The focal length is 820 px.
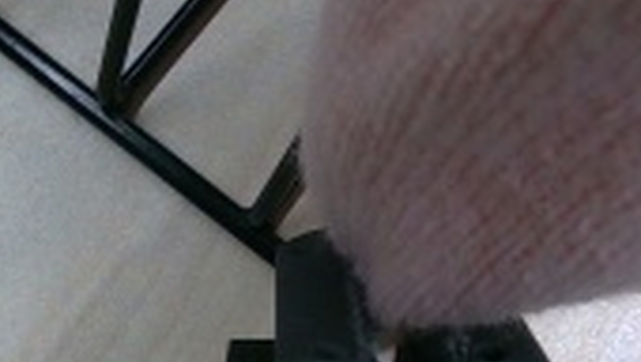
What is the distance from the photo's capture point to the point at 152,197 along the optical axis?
14.0 centimetres

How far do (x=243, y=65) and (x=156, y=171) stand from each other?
0.024 m

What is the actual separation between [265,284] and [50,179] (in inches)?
1.60

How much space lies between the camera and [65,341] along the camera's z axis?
0.135 metres

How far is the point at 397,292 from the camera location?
3.51 inches

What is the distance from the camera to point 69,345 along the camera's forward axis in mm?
135

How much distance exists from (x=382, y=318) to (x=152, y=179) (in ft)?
0.202

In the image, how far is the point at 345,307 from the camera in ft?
0.293

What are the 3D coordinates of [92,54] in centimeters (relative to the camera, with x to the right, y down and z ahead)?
(-4.0, -2.2, 14.3)

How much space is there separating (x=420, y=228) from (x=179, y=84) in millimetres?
72

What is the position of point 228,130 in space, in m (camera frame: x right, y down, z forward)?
(-0.016, -0.009, 0.143)

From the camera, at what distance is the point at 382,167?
0.083m

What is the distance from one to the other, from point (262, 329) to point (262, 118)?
37 mm

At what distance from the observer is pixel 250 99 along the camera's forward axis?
144 mm

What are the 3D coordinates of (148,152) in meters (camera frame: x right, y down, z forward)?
(-0.029, -0.005, 0.138)

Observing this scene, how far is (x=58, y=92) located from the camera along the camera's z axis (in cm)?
14.0

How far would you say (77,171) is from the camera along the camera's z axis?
0.457ft
